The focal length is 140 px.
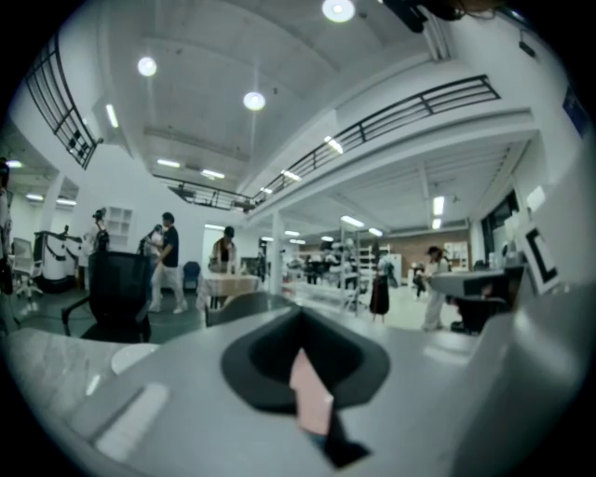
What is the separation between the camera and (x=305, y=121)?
3363mm

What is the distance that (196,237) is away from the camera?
10.716 ft

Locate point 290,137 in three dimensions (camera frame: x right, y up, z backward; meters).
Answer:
(-0.310, 3.280, -3.930)

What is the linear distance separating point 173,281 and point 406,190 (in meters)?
5.281

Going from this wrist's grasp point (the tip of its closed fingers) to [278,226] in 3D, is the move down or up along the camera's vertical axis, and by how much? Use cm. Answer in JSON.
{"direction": "up", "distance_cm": 38.0}

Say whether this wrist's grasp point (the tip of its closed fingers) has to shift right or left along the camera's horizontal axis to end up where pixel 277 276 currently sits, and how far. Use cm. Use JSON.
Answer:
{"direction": "left", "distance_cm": 59.2}

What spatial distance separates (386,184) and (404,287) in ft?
17.731

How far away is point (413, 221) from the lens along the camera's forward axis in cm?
474.0

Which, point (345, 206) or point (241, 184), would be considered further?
point (241, 184)

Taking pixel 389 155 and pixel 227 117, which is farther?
pixel 227 117

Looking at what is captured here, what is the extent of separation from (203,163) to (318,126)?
234.82 inches

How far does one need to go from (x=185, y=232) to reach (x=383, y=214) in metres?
6.050

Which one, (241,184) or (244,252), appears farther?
(241,184)

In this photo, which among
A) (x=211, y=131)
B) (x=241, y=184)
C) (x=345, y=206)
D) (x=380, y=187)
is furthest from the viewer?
(x=241, y=184)

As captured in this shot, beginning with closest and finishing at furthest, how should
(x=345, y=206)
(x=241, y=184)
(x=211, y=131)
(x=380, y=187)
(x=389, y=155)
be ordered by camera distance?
(x=389, y=155) < (x=380, y=187) < (x=345, y=206) < (x=211, y=131) < (x=241, y=184)

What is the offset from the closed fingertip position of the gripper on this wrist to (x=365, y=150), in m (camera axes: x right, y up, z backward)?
(1.005, 1.419, -1.721)

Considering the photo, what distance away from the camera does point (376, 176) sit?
1968 mm

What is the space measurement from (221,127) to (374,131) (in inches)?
215.82

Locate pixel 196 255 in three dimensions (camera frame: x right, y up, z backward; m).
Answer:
(-2.718, -0.445, -3.210)

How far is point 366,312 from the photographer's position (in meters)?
2.793

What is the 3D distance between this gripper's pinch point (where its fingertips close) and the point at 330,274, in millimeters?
2421

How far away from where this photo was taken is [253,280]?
1.701 metres

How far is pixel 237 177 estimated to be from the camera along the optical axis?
7.459 meters

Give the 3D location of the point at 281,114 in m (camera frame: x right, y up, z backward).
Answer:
(-0.627, 4.356, -3.901)

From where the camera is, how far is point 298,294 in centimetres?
416.0

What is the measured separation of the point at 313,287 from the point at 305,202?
78.59 inches

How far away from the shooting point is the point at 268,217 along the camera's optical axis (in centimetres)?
446.6
